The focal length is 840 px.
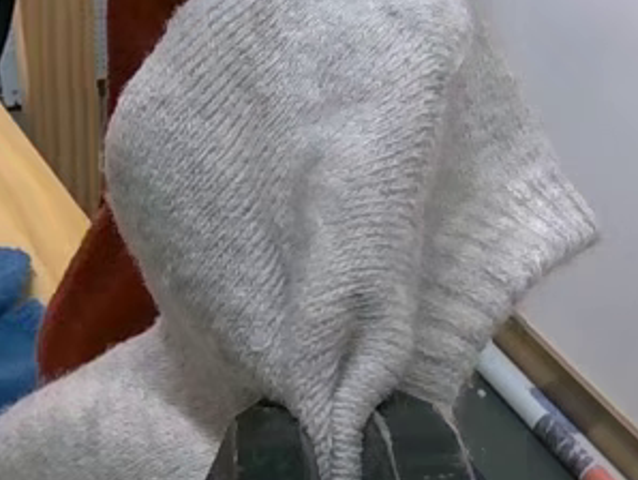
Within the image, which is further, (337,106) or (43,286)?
(43,286)

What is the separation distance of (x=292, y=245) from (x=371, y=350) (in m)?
0.01

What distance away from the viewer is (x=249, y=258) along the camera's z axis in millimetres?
93

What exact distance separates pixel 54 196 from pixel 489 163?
379mm

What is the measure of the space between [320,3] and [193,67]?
0.02 meters

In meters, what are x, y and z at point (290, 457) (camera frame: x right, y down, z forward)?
(-0.003, 0.021, 0.078)

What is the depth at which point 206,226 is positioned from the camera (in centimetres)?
9.4

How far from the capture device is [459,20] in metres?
0.10

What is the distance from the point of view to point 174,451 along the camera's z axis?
0.10 metres

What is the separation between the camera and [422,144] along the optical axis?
9.4 cm

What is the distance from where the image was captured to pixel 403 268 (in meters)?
0.09

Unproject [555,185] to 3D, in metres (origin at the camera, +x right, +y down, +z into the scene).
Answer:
(0.030, -0.007, 0.110)

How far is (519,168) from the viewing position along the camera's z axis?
0.11 m

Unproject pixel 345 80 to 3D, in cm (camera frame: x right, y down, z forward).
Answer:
(0.3, -1.8, 9.7)

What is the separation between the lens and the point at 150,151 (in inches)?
3.70

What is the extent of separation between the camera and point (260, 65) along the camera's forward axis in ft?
0.32

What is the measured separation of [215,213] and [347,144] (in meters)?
0.02

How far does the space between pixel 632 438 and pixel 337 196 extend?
124.9cm
